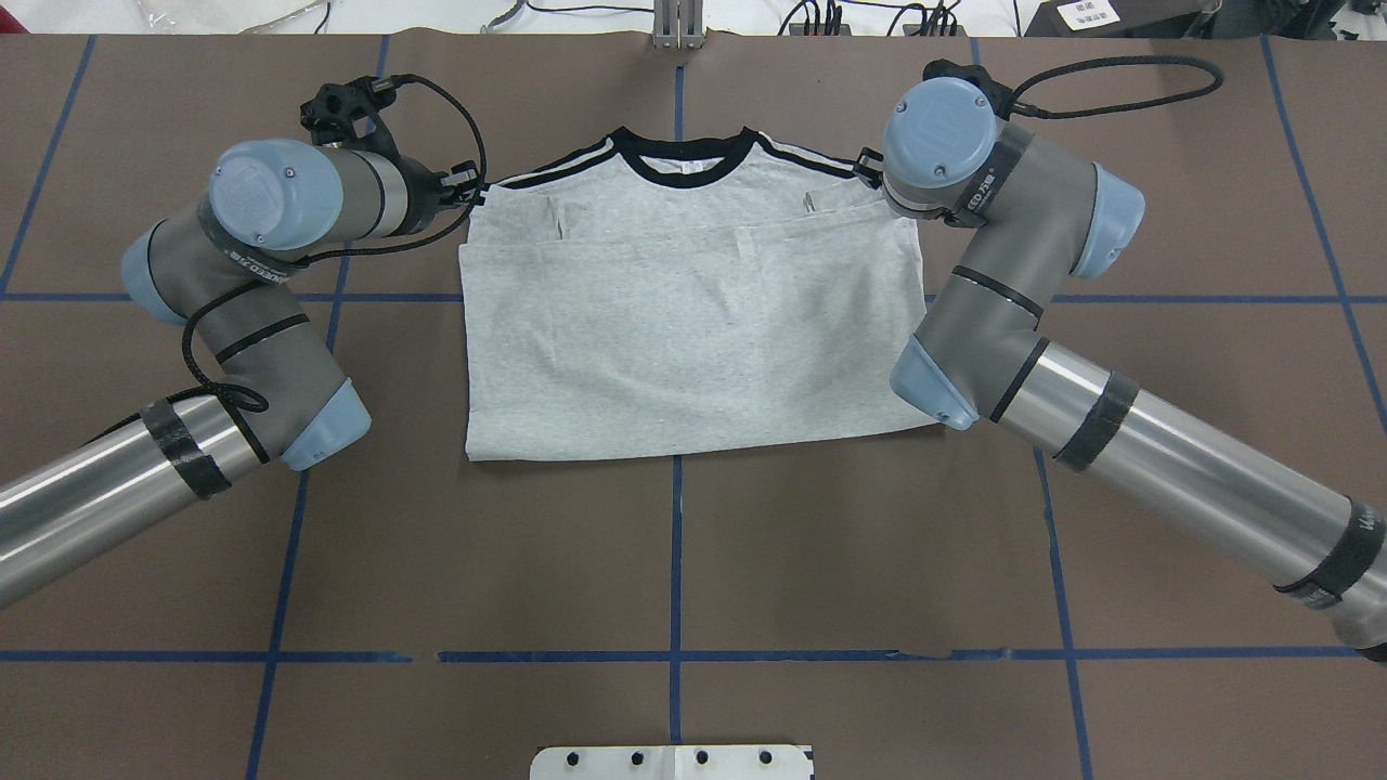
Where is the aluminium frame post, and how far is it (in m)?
(676, 24), 0.992 m
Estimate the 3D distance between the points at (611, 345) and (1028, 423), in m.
0.47
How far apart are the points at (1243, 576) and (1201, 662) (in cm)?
10.5
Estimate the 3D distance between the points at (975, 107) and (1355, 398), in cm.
67.7
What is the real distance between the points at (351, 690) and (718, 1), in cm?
108.3
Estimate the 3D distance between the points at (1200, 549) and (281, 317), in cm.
91.1
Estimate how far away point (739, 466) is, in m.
0.83
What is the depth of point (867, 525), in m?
0.81
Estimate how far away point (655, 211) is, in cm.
93.5
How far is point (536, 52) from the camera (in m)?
1.03
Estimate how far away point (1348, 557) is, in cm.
48.2
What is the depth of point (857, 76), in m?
1.02
